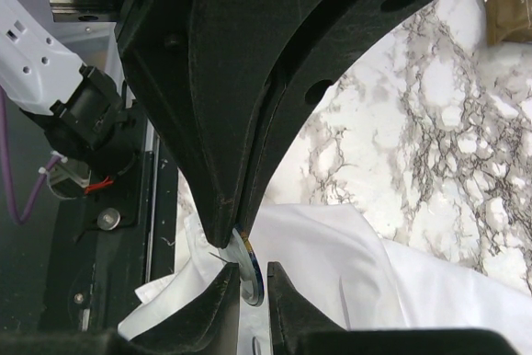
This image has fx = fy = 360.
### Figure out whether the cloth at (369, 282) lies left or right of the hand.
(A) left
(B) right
B

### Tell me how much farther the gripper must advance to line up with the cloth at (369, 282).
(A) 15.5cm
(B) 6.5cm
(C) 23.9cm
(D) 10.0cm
B

